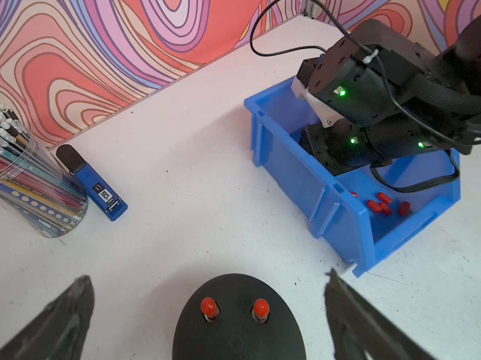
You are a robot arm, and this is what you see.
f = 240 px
Operator: How far does the hand have to reach forward to get level with the blue plastic bin at (289, 167)?
A. 119 mm
B. 33 mm
C. 62 mm
D. 227 mm
Robot: D
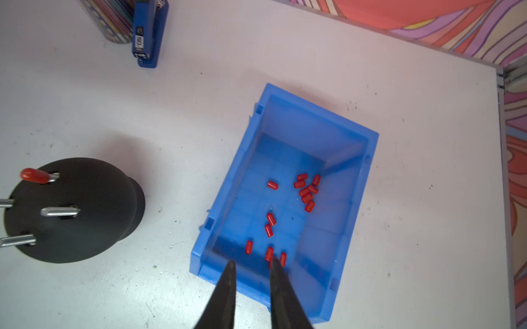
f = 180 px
Operator: How far does the hand have to reach forward to get level with the blue bin at (342, 228)?
A. 1035 mm
B. 219 mm
C. 476 mm
D. 101 mm
Robot: D
